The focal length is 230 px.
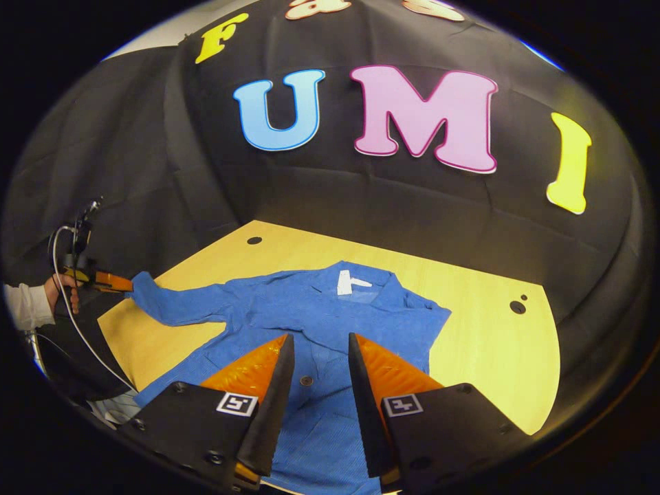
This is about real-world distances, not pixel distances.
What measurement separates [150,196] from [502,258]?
1330mm

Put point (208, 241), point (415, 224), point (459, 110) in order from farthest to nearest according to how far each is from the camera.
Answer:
point (208, 241) > point (415, 224) > point (459, 110)

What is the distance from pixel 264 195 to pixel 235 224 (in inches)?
12.39

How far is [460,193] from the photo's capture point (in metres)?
0.481

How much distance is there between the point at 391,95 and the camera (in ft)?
1.342

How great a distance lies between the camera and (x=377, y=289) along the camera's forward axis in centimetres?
51.3

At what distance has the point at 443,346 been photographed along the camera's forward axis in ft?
1.135

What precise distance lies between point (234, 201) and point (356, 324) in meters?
0.802

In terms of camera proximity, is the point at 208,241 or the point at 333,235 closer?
the point at 333,235

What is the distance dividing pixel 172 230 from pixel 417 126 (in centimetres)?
104.0

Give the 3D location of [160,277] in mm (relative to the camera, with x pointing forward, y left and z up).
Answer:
(566, 559, -109)

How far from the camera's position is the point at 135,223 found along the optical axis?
2.229 feet

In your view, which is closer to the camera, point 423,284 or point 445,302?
point 445,302

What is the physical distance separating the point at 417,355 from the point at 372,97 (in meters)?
0.658

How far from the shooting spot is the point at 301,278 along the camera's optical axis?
559mm

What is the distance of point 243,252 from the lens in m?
0.690

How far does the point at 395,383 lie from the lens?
8.3cm

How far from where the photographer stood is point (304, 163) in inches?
25.14

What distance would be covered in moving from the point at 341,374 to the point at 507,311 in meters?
0.448

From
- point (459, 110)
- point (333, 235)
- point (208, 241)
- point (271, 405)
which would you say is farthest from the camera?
point (208, 241)

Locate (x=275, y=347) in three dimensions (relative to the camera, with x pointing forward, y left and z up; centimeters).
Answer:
(12.4, 3.5, -7.2)

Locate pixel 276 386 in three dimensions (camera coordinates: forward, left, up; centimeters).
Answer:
(8.2, 2.5, -7.3)
